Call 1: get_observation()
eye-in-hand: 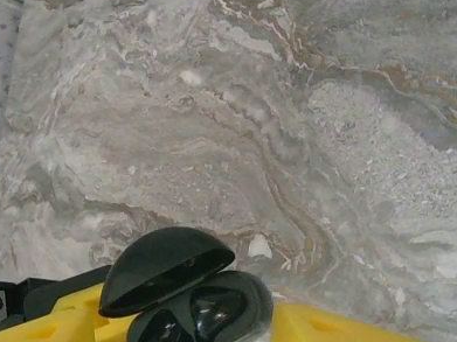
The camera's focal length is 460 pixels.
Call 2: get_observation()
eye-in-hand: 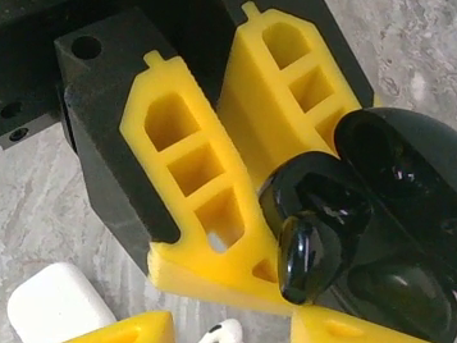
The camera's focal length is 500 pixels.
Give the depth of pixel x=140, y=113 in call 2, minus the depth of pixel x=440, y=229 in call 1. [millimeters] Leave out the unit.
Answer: -176
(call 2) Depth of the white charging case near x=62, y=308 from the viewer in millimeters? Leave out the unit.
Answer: 276
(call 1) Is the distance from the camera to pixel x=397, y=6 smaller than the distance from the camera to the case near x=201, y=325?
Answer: no
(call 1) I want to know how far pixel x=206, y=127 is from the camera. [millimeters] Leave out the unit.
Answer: 409
